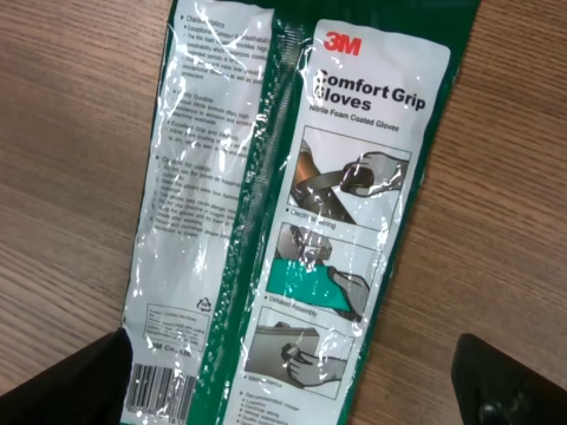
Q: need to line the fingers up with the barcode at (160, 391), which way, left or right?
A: Left, judging by the image.
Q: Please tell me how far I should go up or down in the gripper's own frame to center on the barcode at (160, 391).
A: It's 0.111 m down.
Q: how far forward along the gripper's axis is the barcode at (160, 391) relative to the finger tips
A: That'd be 0.081 m.
